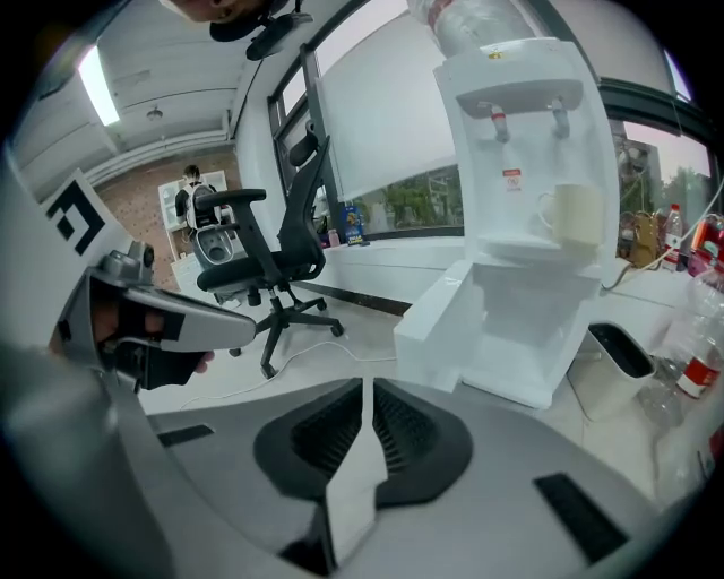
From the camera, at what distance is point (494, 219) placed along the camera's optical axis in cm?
27.8

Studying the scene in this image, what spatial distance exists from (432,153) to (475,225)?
81.4 cm

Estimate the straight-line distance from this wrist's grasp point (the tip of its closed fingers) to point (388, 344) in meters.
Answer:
0.669

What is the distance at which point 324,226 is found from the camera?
1598mm

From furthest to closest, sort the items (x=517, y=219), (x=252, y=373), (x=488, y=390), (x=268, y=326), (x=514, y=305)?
1. (x=268, y=326)
2. (x=252, y=373)
3. (x=488, y=390)
4. (x=514, y=305)
5. (x=517, y=219)

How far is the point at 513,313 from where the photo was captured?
0.306 metres

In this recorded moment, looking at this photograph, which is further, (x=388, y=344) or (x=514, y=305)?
(x=388, y=344)

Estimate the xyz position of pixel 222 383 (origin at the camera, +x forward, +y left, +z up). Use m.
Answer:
(0.634, 0.704, -0.455)

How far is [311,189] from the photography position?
675 mm

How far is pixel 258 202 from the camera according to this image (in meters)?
1.886

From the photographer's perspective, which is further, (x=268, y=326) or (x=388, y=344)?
(x=268, y=326)

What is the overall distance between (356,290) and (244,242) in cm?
73.0

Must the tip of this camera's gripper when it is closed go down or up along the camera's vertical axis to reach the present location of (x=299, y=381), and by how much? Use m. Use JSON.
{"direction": "down", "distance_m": 0.314}

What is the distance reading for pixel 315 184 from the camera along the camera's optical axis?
676mm

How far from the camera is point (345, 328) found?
0.930 m

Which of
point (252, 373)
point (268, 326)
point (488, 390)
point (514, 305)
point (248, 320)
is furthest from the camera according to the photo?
point (268, 326)

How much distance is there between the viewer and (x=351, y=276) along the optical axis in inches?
43.89

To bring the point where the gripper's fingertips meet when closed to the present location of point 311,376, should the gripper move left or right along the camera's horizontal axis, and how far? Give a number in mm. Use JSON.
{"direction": "left", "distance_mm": 213}

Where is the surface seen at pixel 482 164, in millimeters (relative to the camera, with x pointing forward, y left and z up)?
(246, -227, 247)

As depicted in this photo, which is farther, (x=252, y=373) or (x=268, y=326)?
(x=268, y=326)

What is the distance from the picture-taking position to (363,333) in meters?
0.859

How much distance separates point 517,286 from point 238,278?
0.827m

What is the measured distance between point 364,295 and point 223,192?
0.889 m

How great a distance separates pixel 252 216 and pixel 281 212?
1702 millimetres

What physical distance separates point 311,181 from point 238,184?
2.708 m

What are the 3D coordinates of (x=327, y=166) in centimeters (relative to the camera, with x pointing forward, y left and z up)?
(125.7, 32.2, 107.6)

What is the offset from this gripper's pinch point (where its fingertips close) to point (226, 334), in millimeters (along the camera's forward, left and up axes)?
(8, 106, 19)
